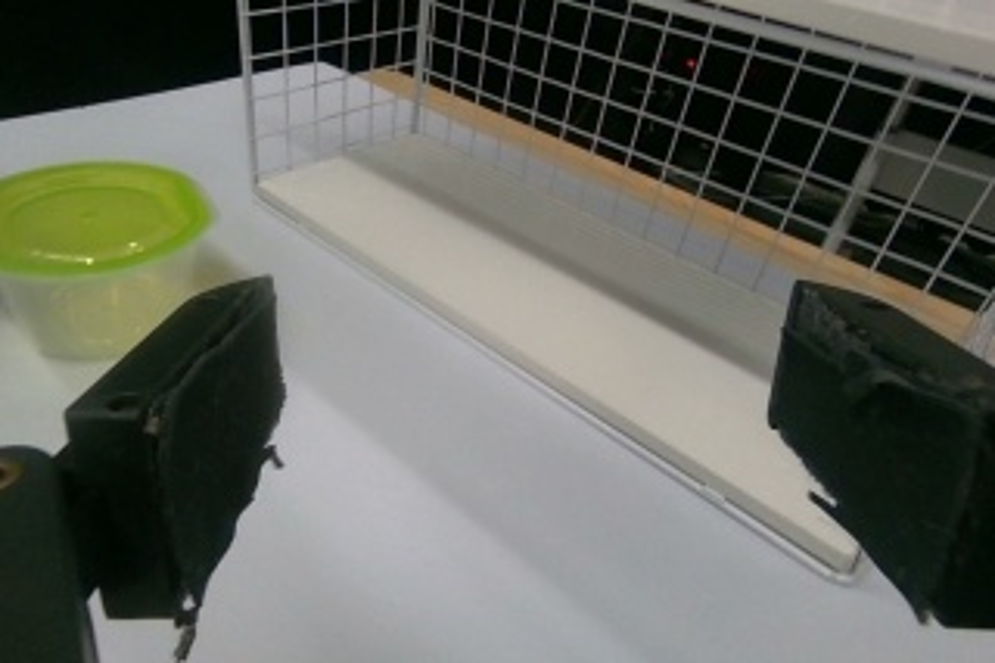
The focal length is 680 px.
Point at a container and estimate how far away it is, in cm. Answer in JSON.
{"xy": [85, 247], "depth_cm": 29.2}
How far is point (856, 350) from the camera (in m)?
0.080
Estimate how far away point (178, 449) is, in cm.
6.7
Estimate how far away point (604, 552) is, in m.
0.267
